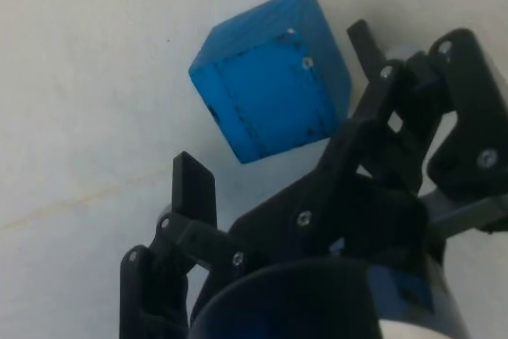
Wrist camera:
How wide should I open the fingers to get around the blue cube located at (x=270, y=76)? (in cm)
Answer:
Measured across, the blue cube located at (x=270, y=76) comes to 6.5 cm.
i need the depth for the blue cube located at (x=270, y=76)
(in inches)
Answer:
The distance between the lens and the blue cube located at (x=270, y=76) is 8.9 in.
